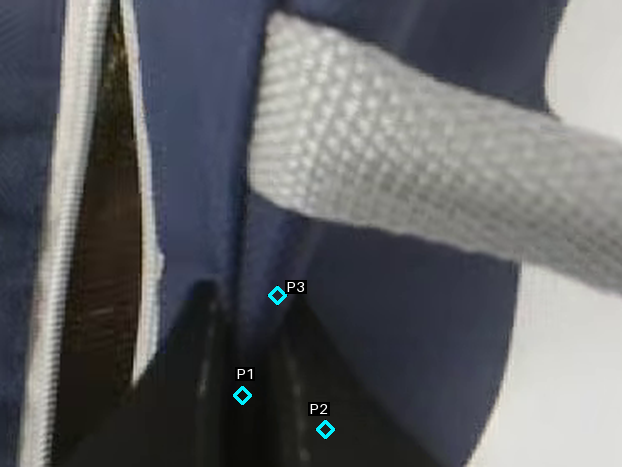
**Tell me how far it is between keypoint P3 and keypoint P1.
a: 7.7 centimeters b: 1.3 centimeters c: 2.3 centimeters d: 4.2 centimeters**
b

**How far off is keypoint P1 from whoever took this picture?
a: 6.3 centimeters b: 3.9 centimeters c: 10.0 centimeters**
c

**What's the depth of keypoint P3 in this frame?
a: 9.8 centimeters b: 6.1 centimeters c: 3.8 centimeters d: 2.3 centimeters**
a

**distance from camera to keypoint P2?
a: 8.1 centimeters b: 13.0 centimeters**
a

